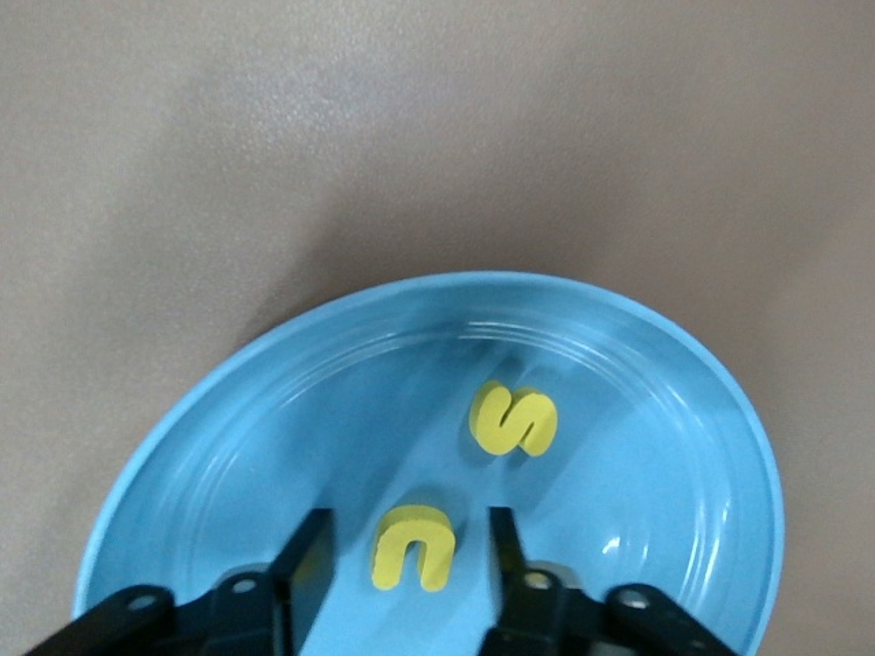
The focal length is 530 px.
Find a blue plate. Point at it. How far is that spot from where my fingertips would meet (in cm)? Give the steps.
Where the fingertips would meet: pixel (408, 534), depth ≈ 16.4 cm
Blue plate: pixel (338, 410), depth ≈ 14.5 cm
Ahead = object depth − fingertip depth = 14.5 − 16.4 = -1.9 cm
Right of the fingertips ≈ -1.8 cm
Down from the fingertips ≈ -4.1 cm
Total distance = √(ahead² + right² + down²) = √((-1.9)² + (-1.8)² + (-4.1)²) = 4.9 cm
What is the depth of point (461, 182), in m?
0.14
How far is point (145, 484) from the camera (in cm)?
12.9
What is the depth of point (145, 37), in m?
0.12
